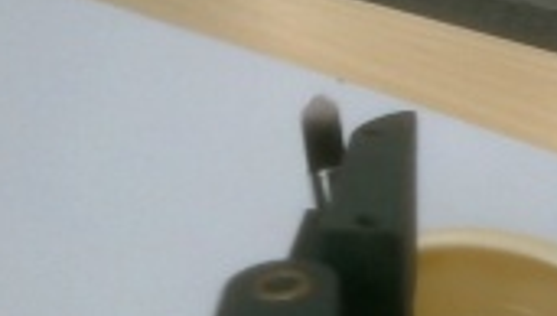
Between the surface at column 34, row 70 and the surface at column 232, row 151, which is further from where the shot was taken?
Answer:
The surface at column 34, row 70.
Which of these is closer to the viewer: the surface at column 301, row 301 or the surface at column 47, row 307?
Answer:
The surface at column 301, row 301.
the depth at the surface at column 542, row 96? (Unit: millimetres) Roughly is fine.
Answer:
~341 millimeters.
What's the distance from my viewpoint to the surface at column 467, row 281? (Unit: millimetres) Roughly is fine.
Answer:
~144 millimeters.
